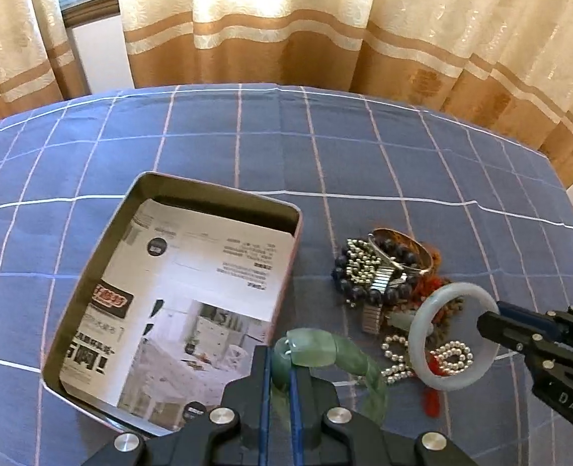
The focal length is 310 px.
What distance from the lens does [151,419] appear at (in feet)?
0.600

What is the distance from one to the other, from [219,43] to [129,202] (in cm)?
52.3

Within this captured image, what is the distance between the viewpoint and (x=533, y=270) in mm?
308

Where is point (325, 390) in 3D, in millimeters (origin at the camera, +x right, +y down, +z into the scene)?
(13, 50, 90)

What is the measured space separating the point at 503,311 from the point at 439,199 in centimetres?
19.5

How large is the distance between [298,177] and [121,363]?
246 mm

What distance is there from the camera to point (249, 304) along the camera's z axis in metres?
0.245

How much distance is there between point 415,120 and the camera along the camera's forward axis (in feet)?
1.359

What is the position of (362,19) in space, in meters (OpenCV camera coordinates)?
(0.172, -0.485, 0.559)

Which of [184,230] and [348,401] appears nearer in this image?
[348,401]

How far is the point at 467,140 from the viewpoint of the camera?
419 mm

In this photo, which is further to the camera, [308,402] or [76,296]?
[76,296]

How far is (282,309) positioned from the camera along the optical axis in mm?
247

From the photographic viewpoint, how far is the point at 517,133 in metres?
0.881

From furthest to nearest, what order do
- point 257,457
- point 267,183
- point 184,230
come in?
point 267,183
point 184,230
point 257,457

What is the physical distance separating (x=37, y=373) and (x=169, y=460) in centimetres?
23.3

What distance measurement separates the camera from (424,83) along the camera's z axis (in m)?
0.698

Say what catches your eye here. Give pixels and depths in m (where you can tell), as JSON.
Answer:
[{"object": "tin", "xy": [177, 296], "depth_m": 0.242}, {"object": "green jade bracelet", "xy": [332, 361]}]
